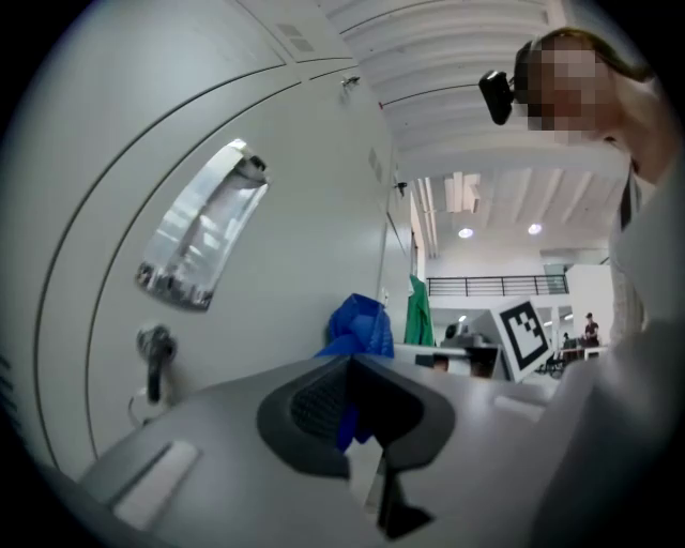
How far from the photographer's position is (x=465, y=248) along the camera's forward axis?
5187 millimetres

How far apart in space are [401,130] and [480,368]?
1860mm

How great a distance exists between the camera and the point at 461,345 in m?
0.12

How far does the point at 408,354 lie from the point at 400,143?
1.89 meters

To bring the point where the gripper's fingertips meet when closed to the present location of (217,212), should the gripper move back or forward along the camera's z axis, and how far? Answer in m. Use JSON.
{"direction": "back", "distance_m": 0.031}

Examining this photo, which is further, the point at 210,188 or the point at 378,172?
the point at 378,172

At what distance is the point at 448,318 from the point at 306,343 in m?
7.08

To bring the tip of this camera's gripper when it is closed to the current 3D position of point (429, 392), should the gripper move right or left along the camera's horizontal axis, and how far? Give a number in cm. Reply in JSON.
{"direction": "right", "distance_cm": 2.8}

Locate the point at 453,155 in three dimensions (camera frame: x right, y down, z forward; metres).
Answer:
(0.964, -1.060, 1.079)

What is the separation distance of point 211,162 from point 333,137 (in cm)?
17.3

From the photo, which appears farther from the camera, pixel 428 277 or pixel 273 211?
pixel 428 277

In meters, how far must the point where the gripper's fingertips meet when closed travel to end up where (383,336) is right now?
0.02

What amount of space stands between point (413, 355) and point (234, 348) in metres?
0.13

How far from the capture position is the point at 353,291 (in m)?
0.22

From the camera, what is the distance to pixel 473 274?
4.89 meters

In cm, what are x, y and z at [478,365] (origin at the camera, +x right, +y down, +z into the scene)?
(10.6, 7.2, 9.6)

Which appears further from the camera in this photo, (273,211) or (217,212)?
(273,211)

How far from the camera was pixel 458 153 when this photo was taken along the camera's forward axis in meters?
1.04

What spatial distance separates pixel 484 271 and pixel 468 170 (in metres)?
5.29

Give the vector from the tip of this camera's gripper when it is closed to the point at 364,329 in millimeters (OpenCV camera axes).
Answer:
(8, -8, 19)

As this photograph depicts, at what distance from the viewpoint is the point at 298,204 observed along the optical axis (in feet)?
0.44

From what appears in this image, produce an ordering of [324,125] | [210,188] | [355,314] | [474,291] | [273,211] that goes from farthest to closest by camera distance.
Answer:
1. [474,291]
2. [324,125]
3. [355,314]
4. [273,211]
5. [210,188]

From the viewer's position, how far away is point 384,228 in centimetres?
33.5

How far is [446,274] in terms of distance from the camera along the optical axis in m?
5.46

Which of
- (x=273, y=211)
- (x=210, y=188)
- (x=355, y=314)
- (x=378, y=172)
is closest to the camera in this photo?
(x=210, y=188)

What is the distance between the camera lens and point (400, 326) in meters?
0.44

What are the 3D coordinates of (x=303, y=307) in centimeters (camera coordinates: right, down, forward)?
(-3.7, 3.0, 14.0)
